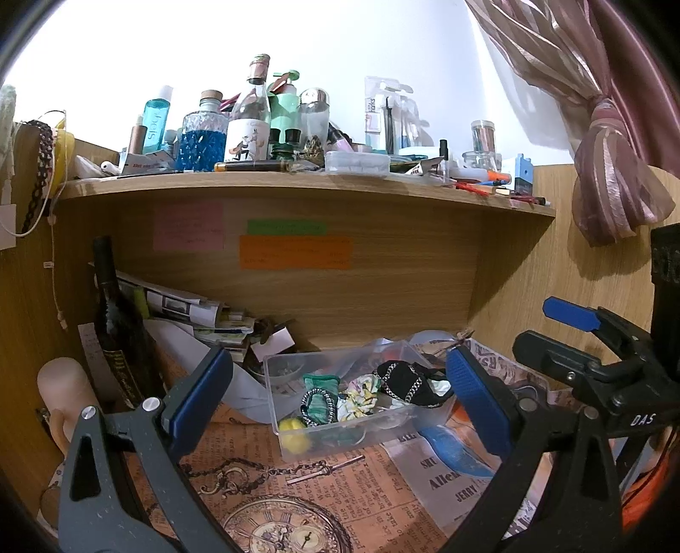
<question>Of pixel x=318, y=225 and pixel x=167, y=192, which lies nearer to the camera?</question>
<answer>Pixel x=167, y=192</answer>
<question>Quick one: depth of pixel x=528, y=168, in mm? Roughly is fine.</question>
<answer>367 millimeters</answer>
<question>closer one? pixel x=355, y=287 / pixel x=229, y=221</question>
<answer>Pixel x=229, y=221</answer>
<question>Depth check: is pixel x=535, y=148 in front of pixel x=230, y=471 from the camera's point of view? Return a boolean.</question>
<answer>False</answer>
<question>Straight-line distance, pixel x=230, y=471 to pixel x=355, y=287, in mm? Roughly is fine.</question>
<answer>395 millimeters</answer>
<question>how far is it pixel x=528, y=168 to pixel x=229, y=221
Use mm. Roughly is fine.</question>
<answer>566 millimeters</answer>
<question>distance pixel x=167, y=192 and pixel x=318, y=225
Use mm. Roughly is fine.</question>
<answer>277 millimeters</answer>
